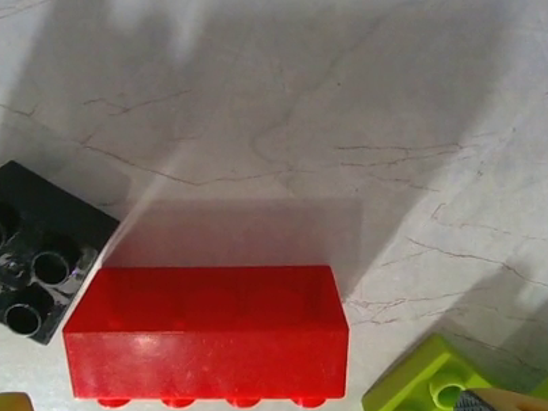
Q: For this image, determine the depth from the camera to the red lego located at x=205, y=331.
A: Approximately 11.6cm.
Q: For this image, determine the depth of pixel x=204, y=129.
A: Approximately 13.2cm.
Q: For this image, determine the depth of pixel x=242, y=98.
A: Approximately 13.0cm.
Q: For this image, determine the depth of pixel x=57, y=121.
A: Approximately 13.0cm.
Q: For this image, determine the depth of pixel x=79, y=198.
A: Approximately 13.5cm.
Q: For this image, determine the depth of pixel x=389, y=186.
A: Approximately 13.9cm.
